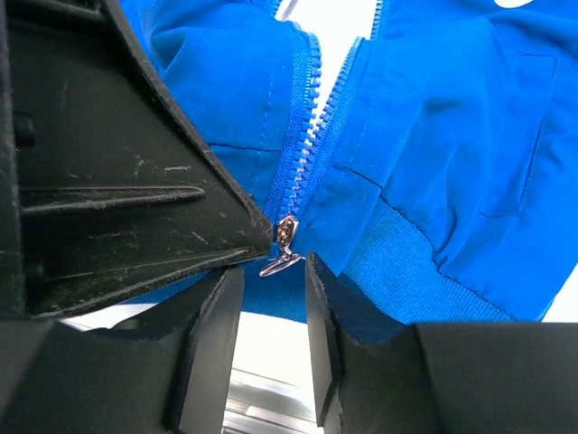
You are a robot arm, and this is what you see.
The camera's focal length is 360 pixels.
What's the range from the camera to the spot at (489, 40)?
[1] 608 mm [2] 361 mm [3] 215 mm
3

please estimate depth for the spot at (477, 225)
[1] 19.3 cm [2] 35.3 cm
1

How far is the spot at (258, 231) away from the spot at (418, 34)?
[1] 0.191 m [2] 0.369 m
1

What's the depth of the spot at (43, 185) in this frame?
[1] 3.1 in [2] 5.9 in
1

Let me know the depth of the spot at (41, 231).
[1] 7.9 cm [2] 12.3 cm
1

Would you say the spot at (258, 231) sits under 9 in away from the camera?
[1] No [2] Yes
2

